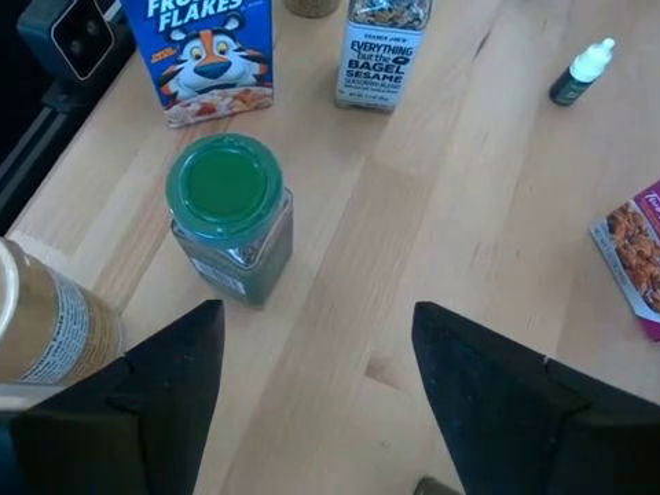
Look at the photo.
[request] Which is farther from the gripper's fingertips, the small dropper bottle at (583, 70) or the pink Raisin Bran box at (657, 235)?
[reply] The small dropper bottle
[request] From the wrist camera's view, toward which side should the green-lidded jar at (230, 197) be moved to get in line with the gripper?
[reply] Right
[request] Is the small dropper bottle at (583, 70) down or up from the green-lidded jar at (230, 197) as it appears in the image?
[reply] Up
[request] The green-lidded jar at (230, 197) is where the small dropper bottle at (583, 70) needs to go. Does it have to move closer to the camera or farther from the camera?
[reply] Closer
